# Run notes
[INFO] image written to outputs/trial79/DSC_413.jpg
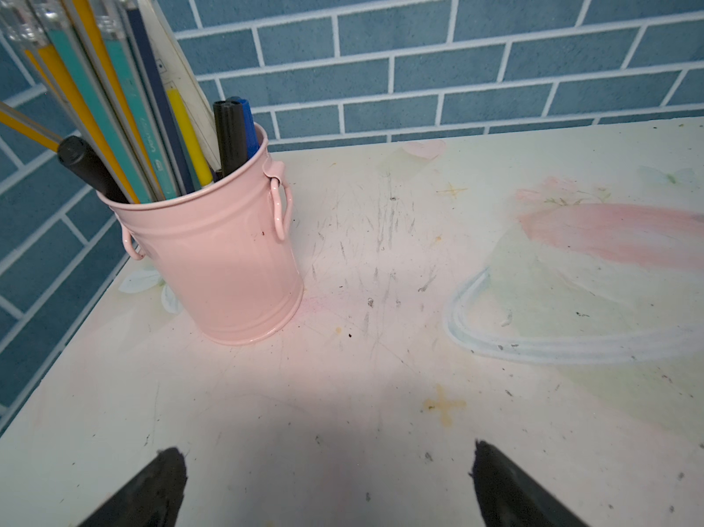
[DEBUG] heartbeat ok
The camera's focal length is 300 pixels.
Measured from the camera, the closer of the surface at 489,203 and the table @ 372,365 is the table @ 372,365.
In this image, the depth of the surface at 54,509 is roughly 144 millimeters.
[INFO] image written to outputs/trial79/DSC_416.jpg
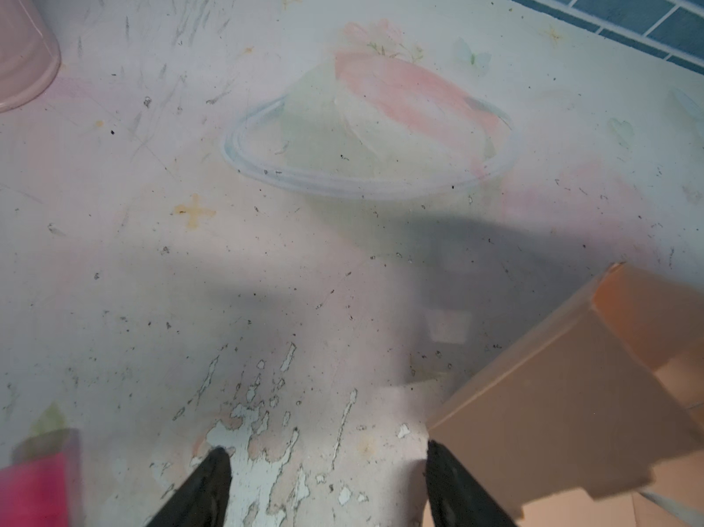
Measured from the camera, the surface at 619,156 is 358 millimeters away.
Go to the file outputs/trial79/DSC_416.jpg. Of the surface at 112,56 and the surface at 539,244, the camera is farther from the surface at 539,244.
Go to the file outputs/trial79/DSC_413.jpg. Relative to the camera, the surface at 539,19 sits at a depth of 333 millimeters.
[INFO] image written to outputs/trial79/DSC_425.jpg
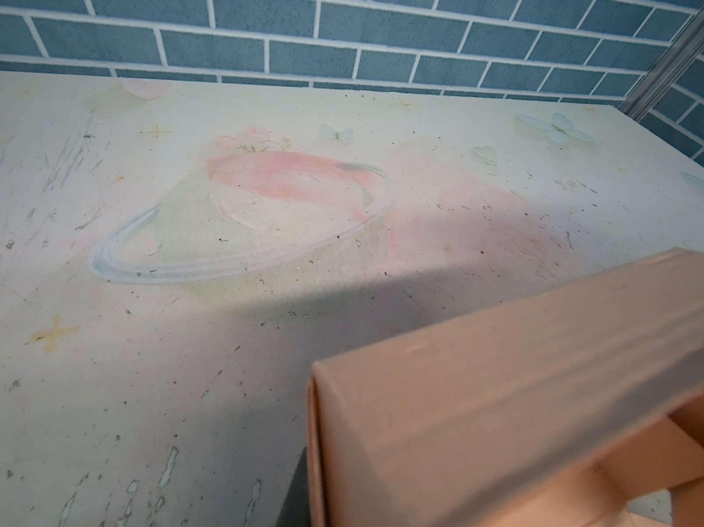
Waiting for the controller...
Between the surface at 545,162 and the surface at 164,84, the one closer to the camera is the surface at 164,84.
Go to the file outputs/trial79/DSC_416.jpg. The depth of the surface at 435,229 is 240 millimeters.
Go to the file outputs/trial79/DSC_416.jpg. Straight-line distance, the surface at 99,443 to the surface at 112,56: 231 millimeters.
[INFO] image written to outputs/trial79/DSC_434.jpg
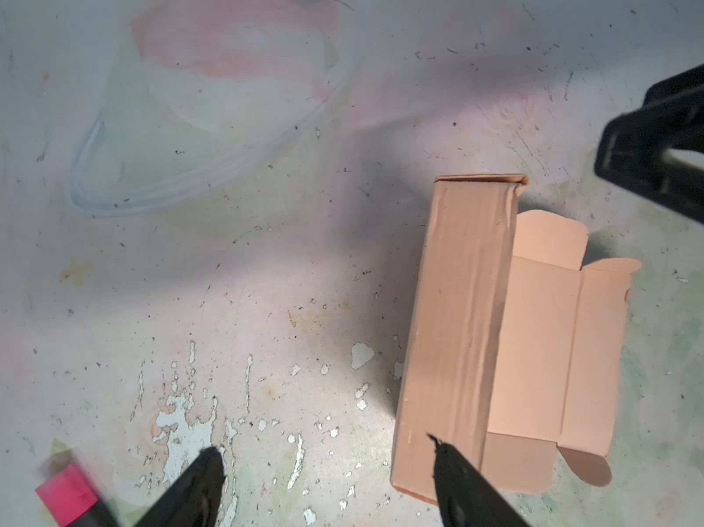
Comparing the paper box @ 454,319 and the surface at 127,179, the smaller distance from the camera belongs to the paper box @ 454,319.
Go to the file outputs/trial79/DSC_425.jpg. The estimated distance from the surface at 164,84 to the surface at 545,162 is 490 millimeters.
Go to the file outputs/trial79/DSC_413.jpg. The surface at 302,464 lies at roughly 156 millimeters from the camera.
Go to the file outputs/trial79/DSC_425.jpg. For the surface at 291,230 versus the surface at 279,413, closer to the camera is the surface at 279,413.
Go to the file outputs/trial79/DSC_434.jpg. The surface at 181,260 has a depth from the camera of 222 millimeters.
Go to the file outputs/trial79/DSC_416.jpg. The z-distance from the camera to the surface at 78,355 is 138 millimeters.
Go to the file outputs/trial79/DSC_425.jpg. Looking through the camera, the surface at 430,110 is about 450 millimeters away.
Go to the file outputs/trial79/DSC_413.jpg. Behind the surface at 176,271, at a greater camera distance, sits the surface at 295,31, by 170 millimeters.
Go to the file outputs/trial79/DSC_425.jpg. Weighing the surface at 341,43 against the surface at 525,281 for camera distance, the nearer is the surface at 525,281.
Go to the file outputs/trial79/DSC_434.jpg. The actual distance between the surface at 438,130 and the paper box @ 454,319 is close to 176 millimeters.
